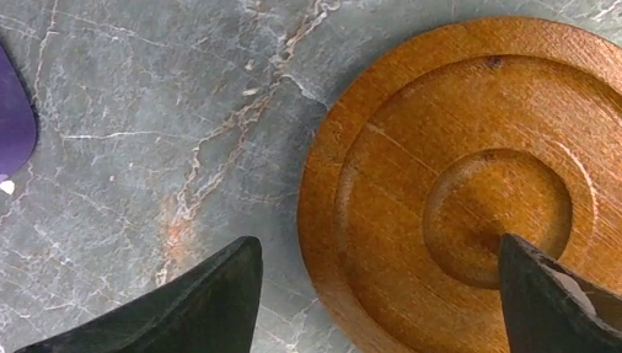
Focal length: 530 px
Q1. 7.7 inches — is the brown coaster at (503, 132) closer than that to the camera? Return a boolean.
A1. True

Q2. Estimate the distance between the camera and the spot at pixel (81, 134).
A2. 6.6 inches

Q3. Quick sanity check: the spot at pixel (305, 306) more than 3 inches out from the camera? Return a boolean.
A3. True

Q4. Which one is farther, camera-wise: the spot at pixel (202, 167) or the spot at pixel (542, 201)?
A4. The spot at pixel (202, 167)

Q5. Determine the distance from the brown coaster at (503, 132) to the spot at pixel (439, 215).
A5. 1.1 inches

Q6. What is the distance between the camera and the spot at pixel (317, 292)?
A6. 6.2 inches

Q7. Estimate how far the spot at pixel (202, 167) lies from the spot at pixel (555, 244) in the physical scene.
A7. 4.1 inches

